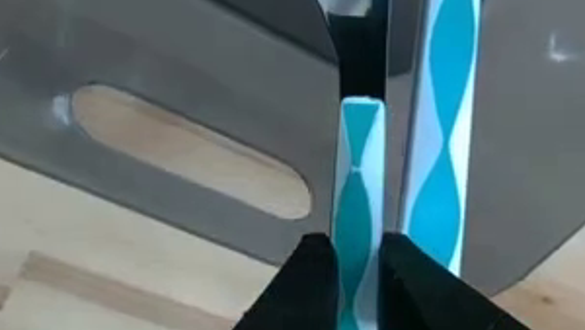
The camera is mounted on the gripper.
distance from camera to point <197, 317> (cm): 28
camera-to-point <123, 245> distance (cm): 25
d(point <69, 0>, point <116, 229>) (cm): 9
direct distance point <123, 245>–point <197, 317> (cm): 5
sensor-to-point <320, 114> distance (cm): 21
